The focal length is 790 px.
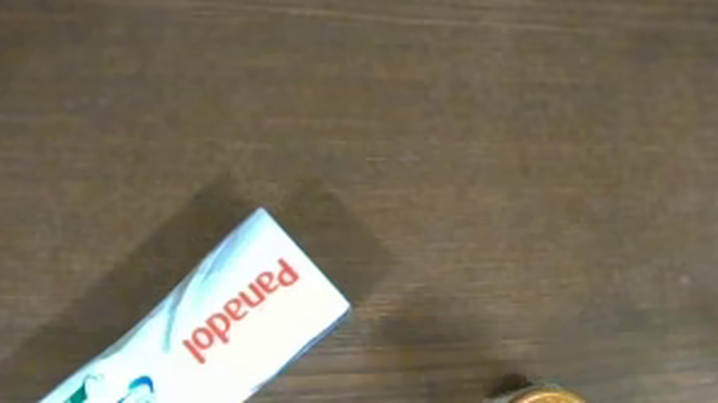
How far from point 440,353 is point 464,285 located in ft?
0.096

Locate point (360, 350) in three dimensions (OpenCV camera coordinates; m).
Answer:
(0.001, 0.060, 0.312)

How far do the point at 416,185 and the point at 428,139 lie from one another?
0.021m

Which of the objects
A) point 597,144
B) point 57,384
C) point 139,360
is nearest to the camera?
point 139,360

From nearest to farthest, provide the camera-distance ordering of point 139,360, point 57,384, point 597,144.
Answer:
point 139,360, point 57,384, point 597,144

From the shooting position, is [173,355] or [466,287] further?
[466,287]

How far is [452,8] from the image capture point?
349 millimetres

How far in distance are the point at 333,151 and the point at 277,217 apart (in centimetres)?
3.6

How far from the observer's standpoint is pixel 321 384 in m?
0.309

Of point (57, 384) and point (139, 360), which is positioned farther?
point (57, 384)

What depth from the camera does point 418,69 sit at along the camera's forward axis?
34.2cm

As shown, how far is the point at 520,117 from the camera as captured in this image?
336mm

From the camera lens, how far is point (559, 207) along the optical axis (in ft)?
1.067

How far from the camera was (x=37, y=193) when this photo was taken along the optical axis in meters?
0.331

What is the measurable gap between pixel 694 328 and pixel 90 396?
0.234 m

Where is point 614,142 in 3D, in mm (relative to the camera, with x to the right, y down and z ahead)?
(110, -25, 332)

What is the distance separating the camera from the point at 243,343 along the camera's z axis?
0.927ft

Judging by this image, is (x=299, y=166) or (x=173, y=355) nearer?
(x=173, y=355)

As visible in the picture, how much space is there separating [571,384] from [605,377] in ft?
0.047

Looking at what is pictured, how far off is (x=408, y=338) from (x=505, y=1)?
6.05 inches

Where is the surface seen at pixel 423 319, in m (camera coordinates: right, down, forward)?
(0.026, 0.048, 0.315)

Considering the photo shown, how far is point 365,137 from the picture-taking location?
33.5 centimetres

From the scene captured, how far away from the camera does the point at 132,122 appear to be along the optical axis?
1.110 feet
